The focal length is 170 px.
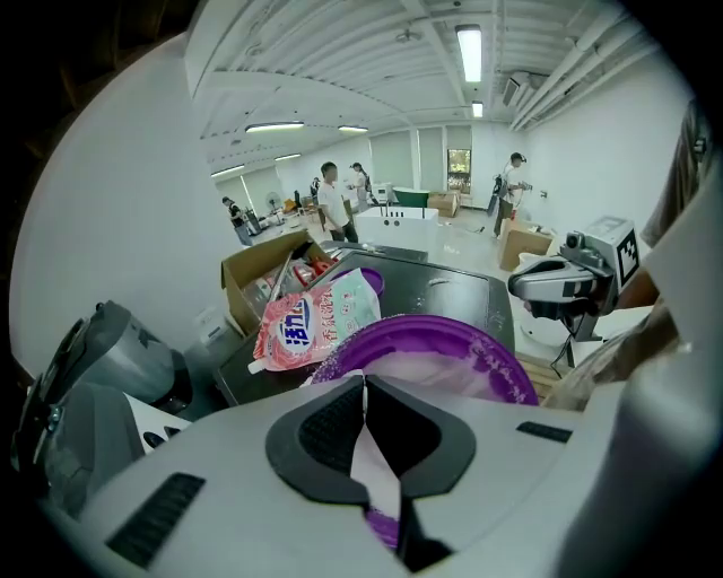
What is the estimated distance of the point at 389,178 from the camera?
4.902 meters

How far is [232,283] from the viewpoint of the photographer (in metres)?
0.623

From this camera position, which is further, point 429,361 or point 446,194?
point 446,194

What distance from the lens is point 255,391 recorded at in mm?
270

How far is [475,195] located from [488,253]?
2687 mm

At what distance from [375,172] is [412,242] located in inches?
152.60

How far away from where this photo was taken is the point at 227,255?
0.994m

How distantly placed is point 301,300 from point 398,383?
1.084 ft

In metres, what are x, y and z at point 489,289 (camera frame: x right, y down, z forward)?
(0.334, -0.008, 0.379)

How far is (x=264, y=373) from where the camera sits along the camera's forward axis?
0.298 m

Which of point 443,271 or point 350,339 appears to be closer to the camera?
point 350,339

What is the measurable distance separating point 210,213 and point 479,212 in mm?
5803

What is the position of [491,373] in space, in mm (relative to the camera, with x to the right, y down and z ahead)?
(115, 70, 119)

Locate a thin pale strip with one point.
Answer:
[368,458]

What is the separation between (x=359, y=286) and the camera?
346 mm

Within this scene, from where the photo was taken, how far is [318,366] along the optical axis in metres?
0.297

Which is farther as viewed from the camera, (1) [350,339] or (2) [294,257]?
(2) [294,257]

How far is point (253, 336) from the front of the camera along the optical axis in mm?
375
